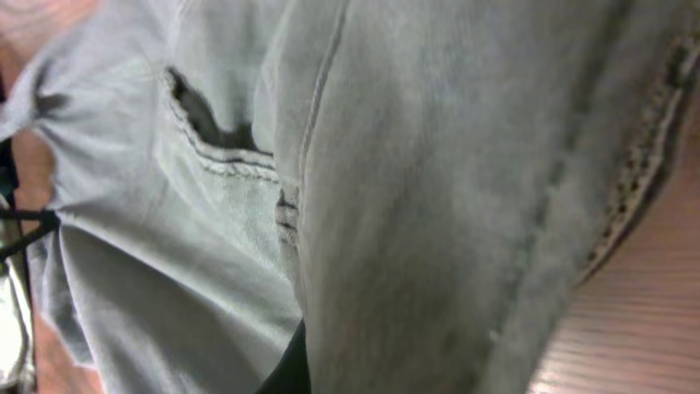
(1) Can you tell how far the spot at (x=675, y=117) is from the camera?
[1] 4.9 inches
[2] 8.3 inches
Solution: [1] 4.9 inches
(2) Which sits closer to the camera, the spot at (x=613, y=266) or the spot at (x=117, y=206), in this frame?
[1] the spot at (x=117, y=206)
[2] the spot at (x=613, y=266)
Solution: [2] the spot at (x=613, y=266)
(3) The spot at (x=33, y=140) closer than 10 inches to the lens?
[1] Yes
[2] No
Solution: [2] No
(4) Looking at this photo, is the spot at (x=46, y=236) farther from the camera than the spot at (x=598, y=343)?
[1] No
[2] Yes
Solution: [2] Yes
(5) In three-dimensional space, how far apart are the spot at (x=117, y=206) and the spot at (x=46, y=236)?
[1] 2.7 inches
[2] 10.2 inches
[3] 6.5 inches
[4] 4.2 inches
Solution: [4] 4.2 inches
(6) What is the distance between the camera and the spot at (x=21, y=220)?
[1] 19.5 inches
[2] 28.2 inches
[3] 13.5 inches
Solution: [3] 13.5 inches
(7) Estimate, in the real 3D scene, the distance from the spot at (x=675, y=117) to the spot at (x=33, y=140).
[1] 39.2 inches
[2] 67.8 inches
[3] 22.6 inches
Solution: [3] 22.6 inches
